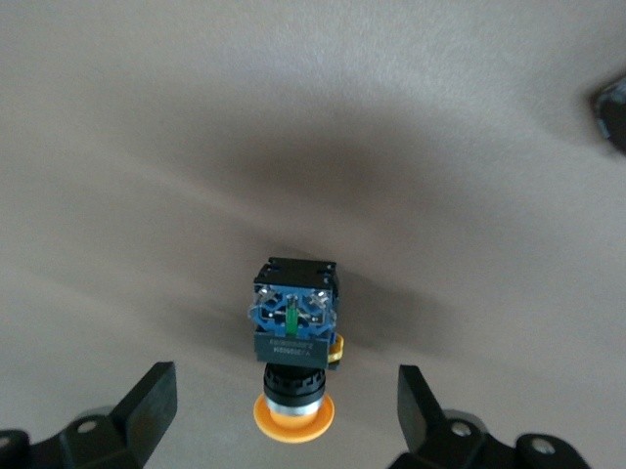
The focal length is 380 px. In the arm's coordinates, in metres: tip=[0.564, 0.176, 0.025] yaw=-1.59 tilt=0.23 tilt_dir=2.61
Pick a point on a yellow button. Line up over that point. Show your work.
Yellow button: at (293, 342)
Going straight down, the gripper lands at: (292, 366)
Offset right in the picture ≈ 0.002 m
Offset up in the picture ≈ 0.015 m
Picture right, in the arm's axes = (cos(yaw), sin(yaw)) = (cos(-1.59), sin(-1.59)) = (-0.019, -1.000)
Picture up, in the arm's axes = (-sin(yaw), cos(yaw)) = (1.000, -0.019)
Move = offset right × picture right + offset up × picture up = 0.002 × (-0.019, -1.000) + 0.015 × (1.000, -0.019) = (0.015, -0.002) m
Target = tip + move = (0.564, 0.176) + (0.015, -0.002) = (0.579, 0.174) m
Length of the move = √(0.015² + (-0.002)²) = 0.015 m
Lined up before moving (within 0.02 m)? 0.015 < 0.02, so yes
